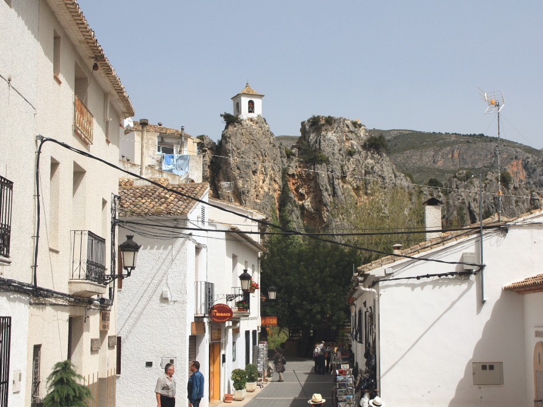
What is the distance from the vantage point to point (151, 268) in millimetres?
18154

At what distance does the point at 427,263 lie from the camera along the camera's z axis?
48.3 ft

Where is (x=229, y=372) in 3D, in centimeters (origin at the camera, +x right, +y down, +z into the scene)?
(-146, 587, 2319)

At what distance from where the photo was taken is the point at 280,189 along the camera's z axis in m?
72.6

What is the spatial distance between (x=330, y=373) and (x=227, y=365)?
424 inches

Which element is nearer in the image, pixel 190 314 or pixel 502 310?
pixel 502 310

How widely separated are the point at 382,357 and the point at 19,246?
28.3 feet

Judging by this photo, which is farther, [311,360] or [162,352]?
[311,360]

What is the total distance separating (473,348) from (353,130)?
6509 cm

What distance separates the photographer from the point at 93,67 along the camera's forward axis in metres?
12.2

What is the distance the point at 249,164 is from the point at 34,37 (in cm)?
5945

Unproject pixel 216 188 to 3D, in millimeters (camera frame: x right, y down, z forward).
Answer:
(-5663, -1500, 68568)

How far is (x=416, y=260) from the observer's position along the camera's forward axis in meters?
14.7

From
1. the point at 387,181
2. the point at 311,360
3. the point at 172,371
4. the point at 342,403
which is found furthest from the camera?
the point at 387,181

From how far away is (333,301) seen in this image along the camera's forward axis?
39.7 m

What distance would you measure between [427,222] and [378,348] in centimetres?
446

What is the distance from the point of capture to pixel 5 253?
744 centimetres

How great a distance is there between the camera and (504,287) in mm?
14335

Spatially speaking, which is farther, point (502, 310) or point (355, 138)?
point (355, 138)

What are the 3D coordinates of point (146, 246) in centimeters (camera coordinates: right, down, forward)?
(-340, 116, 1809)

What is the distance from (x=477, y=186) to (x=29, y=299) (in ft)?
248

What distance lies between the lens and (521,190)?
74.7 m

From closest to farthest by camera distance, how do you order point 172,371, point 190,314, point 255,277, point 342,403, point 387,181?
point 172,371, point 342,403, point 190,314, point 255,277, point 387,181
